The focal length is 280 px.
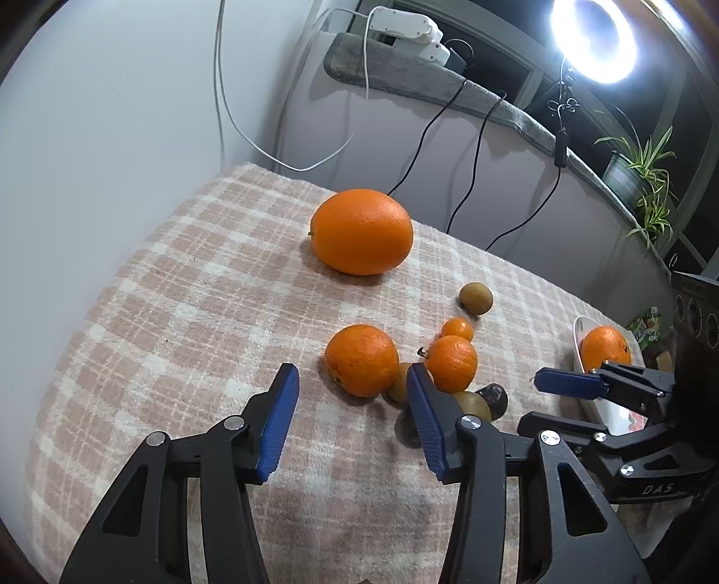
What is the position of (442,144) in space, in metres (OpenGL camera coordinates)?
(0.145, 0.254, -0.388)

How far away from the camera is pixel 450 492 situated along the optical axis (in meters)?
0.120

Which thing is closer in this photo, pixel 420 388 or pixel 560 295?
pixel 420 388

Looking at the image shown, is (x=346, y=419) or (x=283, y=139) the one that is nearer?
(x=346, y=419)

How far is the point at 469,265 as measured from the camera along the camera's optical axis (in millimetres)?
282

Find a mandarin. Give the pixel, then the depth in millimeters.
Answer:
(361, 359), 130 millimeters

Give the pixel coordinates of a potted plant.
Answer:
(642,179)

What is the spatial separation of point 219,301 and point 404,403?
12.8 cm

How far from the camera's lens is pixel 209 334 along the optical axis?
0.467ft

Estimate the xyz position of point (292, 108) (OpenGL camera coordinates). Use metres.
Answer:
(-0.100, 0.309, -0.365)

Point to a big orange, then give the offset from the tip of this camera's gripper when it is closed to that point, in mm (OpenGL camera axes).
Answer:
(361,231), offset (5, 79, -47)

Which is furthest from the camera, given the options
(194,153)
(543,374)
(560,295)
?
(560,295)

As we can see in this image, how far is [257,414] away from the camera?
82mm

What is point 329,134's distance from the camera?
397 millimetres

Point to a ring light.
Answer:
[592, 38]

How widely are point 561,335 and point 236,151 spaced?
45.2cm

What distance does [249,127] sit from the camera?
11.26 inches

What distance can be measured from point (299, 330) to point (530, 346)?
0.714 ft

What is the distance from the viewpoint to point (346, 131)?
0.391 meters

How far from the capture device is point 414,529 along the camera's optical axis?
0.102 meters

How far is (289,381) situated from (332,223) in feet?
0.359
